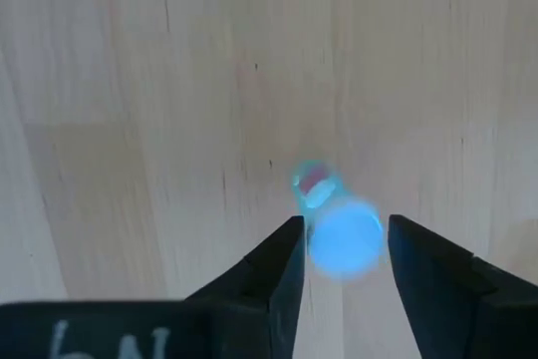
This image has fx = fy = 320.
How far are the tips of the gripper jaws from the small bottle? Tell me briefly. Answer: Approximately 0.1 inches.
